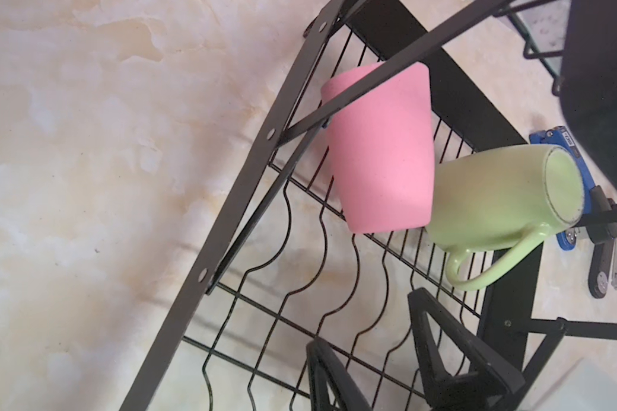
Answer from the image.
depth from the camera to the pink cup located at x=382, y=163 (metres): 0.264
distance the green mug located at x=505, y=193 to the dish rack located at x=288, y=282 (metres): 0.179
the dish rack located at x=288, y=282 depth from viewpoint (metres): 0.315
